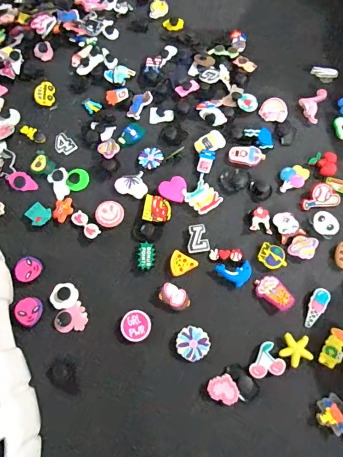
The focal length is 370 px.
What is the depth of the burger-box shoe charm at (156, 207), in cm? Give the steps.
Opposite edges: (142, 209), (171, 209)
Real size ≈ 2.8 cm
Size in pixels = 171 - 142 = 29 px
Distance from the camera = focal length · real size / size in pixels = 370 · 2.8 / 29 = 35.7 cm
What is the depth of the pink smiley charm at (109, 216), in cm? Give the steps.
Opposite edges: (94, 214), (124, 214)
Real size ≈ 2.9 cm
Size in pixels = 124 - 94 = 30 px
Distance from the camera = focal length · real size / size in pixels = 370 · 2.9 / 30 = 35.8 cm
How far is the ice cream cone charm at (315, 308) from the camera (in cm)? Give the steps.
Opposite edges: (325, 288), (305, 328)
Real size ≈ 3.7 cm
Size in pixels = √((325 - 305)² + (328 - 288)²) = 45 px
Distance from the camera = focal length · real size / size in pixels = 370 · 3.7 / 45 = 30.4 cm
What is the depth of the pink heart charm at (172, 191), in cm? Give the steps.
Opposite edges: (157, 190), (187, 190)
Real size ≈ 2.9 cm
Size in pixels = 187 - 157 = 30 px
Distance from the camera = focal length · real size / size in pixels = 370 · 2.9 / 30 = 35.8 cm
